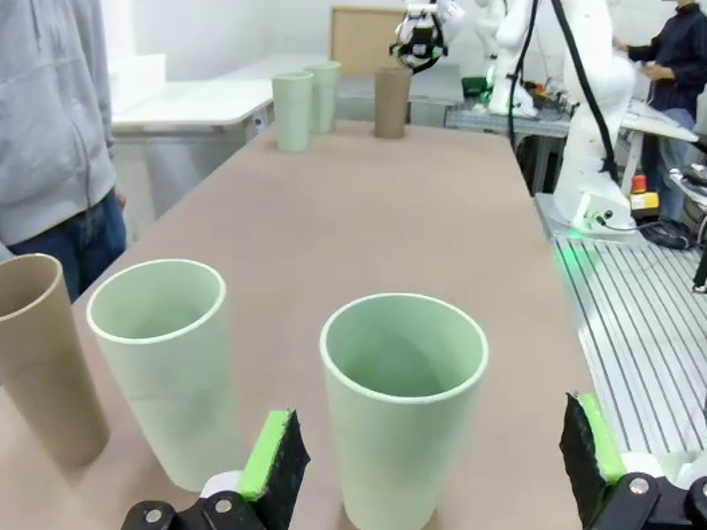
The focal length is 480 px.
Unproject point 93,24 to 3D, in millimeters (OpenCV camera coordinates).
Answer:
(-529, -482, 796)

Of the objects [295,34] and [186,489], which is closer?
[186,489]

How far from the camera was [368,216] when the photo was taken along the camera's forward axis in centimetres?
75.3

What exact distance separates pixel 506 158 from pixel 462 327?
2.830 feet

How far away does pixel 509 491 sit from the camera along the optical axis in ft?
1.09

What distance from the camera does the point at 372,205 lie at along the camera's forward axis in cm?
78.7

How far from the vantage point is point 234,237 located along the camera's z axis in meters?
0.69

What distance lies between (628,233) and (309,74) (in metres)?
0.80

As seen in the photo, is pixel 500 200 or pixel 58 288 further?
pixel 500 200

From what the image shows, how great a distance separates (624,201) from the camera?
39.23 inches

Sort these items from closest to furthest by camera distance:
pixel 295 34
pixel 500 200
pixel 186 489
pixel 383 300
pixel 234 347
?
pixel 383 300, pixel 186 489, pixel 234 347, pixel 500 200, pixel 295 34

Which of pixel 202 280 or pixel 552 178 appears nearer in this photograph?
pixel 202 280

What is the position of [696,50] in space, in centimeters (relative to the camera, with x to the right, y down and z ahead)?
(171.0, -112.6, 185.1)

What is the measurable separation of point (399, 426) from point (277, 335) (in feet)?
0.97

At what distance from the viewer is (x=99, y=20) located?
0.82 meters

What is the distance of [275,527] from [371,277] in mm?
496

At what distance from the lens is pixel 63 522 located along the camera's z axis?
0.29 metres

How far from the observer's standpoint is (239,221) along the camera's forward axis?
0.73m

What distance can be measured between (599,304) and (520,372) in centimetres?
43.4

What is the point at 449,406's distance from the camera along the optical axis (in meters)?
0.22

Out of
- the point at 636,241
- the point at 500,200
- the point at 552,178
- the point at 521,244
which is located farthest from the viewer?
the point at 552,178

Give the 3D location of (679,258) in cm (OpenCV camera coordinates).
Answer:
(73.8, -2.1, 92.8)

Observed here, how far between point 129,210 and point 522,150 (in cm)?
220.5
